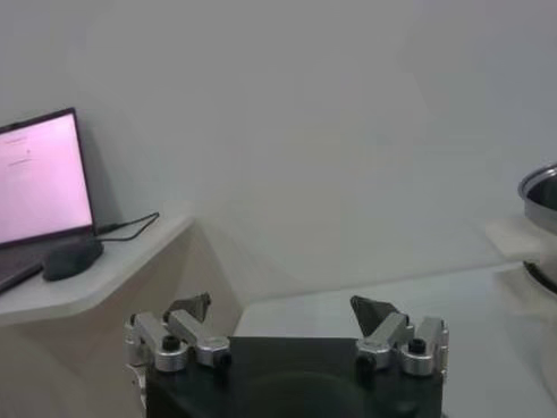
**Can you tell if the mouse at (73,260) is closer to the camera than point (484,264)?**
yep

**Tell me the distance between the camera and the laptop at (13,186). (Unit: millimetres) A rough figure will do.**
731 millimeters

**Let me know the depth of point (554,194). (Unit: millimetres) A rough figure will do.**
414 millimeters

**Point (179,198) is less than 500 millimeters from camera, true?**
nope

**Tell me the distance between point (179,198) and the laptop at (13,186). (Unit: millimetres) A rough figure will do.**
341 millimeters

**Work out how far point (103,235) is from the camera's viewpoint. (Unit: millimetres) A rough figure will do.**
696 millimeters

